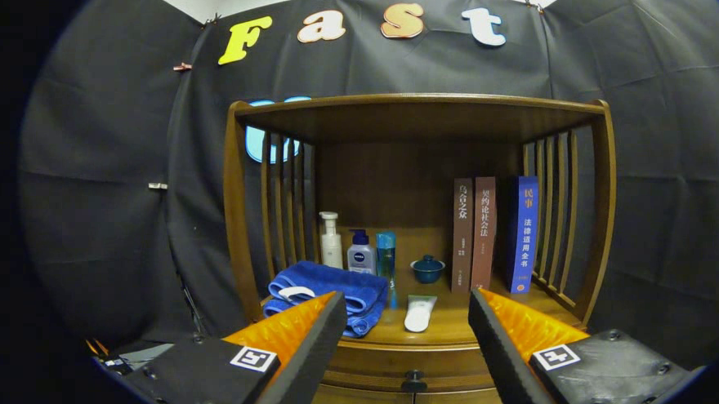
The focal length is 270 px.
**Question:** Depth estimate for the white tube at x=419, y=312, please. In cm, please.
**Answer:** It's about 40.0 cm away.

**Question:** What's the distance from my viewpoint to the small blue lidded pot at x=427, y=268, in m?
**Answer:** Roughly 0.534 m from the viewpoint.

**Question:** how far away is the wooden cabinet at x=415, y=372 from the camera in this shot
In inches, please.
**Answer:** I'd say 11.0 in.

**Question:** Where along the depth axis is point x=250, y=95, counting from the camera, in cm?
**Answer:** Maybe 105.8 cm.

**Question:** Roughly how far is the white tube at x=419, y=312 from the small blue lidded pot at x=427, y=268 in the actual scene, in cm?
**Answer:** The distance is about 15.0 cm.

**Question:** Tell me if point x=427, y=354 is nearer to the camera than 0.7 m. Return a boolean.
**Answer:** True

